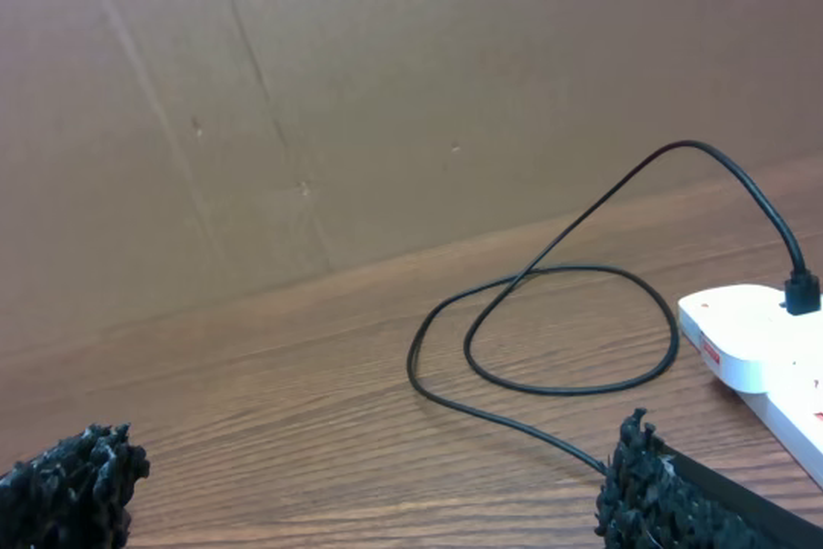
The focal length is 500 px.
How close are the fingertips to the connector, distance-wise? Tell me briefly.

28.0 centimetres, roughly.

